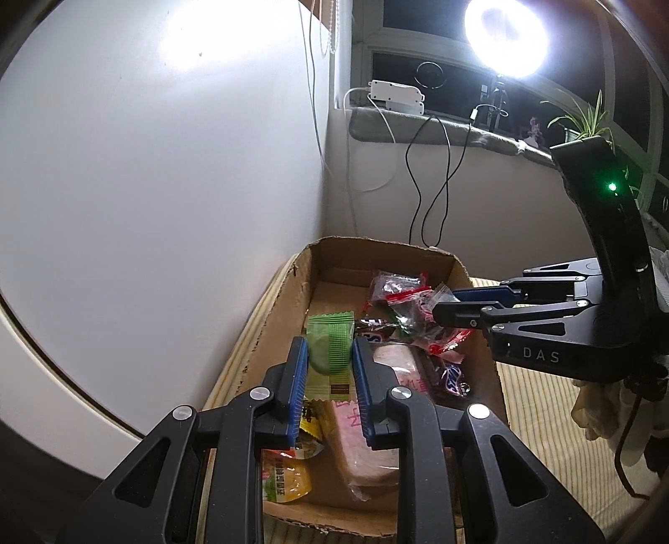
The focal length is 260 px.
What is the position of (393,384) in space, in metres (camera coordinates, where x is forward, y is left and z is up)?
(0.084, -0.022, -0.038)

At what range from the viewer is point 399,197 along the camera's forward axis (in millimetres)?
601

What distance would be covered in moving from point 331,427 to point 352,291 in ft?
0.566

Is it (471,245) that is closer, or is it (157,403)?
(157,403)

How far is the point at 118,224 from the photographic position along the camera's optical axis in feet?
0.327

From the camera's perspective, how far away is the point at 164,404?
14.5cm

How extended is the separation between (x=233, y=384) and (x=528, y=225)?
0.757 metres

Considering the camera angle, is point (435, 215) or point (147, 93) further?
point (435, 215)

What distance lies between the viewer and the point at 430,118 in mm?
466

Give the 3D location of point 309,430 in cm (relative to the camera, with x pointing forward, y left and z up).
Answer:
(14.9, 1.4, -10.1)

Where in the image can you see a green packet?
[329, 350]

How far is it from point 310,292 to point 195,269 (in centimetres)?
13.4

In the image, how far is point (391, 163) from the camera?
0.549 meters

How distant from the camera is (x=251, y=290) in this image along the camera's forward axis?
291 mm

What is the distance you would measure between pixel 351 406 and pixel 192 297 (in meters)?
0.143

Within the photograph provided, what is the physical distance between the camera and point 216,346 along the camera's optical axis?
0.729 feet

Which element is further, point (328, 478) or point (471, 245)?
point (471, 245)

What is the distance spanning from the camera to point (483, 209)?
555mm
